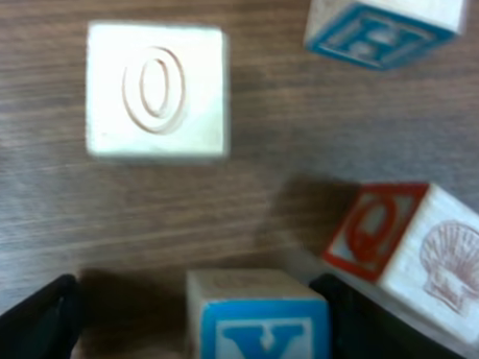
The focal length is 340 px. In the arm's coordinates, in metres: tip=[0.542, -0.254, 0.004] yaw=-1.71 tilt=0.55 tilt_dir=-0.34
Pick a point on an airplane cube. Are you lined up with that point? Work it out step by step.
Airplane cube: at (258, 313)
Going straight down, the gripper lands at: (196, 291)
Gap right in the image ≈ 0.012 m
Gap up in the image ≈ 0.001 m
Image right, in the arm's axes = (cos(yaw), sin(yaw)) = (cos(-1.71), sin(-1.71)) = (-0.139, -0.990)
Image up, in the arm's axes = (-sin(yaw), cos(yaw)) = (0.990, -0.139)
Move = gap right · image right + gap up · image up = 0.012 · (-0.139, -0.990) + 0.001 · (0.990, -0.139) = (-0.001, -0.012) m
Goal = tip + move = (0.542, -0.254) + (-0.001, -0.012) = (0.541, -0.266) m
Length of the move = √((-0.001)² + (-0.012)²) = 0.012 m
Lined up (within 0.02 m)? 0.012 < 0.02, so yes
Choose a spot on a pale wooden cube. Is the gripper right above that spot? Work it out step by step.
Pale wooden cube: at (159, 63)
Going straight down, the gripper lands at: (196, 291)
Gap right in the image ≈ -0.011 m
Gap up in the image ≈ 0.059 m
Image right, in the arm's axes = (cos(yaw), sin(yaw)) = (cos(-1.71), sin(-1.71)) = (-0.139, -0.990)
Image up, in the arm's axes = (-sin(yaw), cos(yaw)) = (0.990, -0.139)
Move = gap right · image right + gap up · image up = -0.011 · (-0.139, -0.990) + 0.059 · (0.990, -0.139) = (0.060, 0.003) m
Goal = tip + move = (0.542, -0.254) + (0.060, 0.003) = (0.602, -0.251) m
Length of the move = √(0.060² + 0.003²) = 0.060 m
Lined up (within 0.02 m)? 0.060 ≥ 0.02, so no
